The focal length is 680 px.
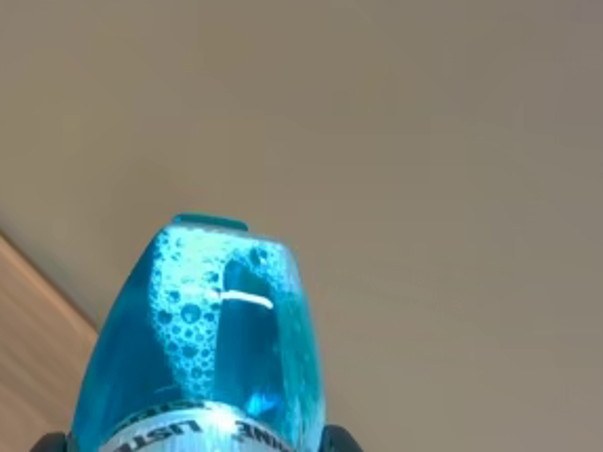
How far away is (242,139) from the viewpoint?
47.1cm

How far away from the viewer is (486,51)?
0.390 m

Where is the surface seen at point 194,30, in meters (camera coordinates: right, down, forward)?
(-0.069, -0.124, 0.428)

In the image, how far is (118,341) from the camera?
92mm

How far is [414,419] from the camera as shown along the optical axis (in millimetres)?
599

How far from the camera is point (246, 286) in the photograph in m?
0.099

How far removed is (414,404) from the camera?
1.931 feet

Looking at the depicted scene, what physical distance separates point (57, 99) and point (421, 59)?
263 millimetres

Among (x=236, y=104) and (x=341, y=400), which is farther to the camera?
(x=341, y=400)

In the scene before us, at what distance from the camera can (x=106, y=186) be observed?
1.745ft

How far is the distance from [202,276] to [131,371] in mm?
17

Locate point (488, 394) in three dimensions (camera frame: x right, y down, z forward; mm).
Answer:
(142, 131, 555)

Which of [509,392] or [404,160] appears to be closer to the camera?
[404,160]

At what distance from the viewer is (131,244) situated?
0.565m

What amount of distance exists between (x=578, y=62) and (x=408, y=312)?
0.716 ft

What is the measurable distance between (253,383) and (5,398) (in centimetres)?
51.4

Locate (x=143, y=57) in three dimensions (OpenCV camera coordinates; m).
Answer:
(-0.107, -0.113, 0.450)

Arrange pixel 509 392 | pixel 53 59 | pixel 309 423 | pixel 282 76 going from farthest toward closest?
pixel 509 392
pixel 53 59
pixel 282 76
pixel 309 423

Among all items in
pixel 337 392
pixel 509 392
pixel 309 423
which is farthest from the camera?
pixel 337 392

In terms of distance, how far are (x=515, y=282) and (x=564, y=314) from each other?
0.039 metres

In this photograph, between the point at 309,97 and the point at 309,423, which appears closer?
the point at 309,423

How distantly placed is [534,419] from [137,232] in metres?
0.346

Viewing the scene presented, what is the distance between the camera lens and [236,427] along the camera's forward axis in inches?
3.16
